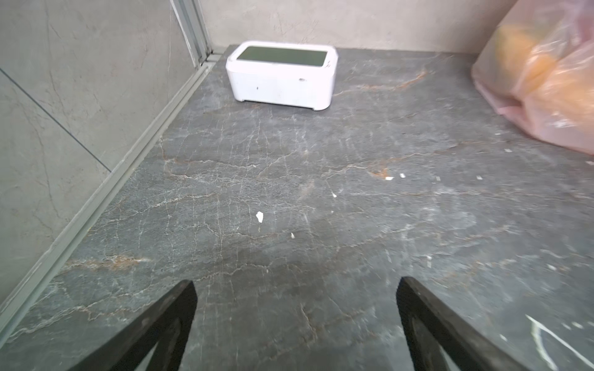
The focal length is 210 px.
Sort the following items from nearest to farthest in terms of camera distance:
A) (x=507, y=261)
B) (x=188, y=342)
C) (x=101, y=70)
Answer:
(x=188, y=342) → (x=507, y=261) → (x=101, y=70)

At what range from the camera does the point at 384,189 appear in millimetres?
198

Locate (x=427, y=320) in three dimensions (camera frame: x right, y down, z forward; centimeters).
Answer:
(4.5, 4.6, 7.1)

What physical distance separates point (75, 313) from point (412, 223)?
0.262 meters

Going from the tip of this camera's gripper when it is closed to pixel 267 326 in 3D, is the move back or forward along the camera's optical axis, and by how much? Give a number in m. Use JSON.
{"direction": "forward", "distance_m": 0.044}

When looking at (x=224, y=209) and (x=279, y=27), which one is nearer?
(x=224, y=209)

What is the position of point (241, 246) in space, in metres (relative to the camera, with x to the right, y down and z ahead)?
(-0.045, 0.053, 0.170)

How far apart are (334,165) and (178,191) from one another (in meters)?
0.158

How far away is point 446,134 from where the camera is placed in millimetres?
239

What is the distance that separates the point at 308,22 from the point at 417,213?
1.184 feet

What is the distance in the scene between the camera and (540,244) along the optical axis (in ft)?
0.536

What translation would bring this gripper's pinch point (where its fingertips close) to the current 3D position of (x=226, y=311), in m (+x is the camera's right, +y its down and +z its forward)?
(-0.048, 0.036, 0.050)

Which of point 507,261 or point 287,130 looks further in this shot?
point 287,130

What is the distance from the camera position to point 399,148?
0.227 metres

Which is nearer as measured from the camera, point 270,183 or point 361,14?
point 270,183

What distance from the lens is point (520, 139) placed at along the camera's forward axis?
23.1cm

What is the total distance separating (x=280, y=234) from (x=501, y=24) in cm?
36.0

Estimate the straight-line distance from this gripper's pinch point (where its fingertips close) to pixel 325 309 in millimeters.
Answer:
63

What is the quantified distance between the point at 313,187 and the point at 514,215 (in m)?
0.174

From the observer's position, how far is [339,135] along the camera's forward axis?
9.53 inches

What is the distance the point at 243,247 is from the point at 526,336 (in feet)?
0.646

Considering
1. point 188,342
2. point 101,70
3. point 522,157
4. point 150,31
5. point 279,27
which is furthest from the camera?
point 279,27

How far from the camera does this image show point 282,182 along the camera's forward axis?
0.206 meters

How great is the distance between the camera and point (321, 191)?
19.8cm

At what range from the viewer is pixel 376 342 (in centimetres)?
13.2

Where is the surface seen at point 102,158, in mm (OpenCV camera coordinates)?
(-250, -23, 266)

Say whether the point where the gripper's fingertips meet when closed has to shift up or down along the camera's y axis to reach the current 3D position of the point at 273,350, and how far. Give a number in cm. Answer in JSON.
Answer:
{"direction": "down", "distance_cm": 5.1}
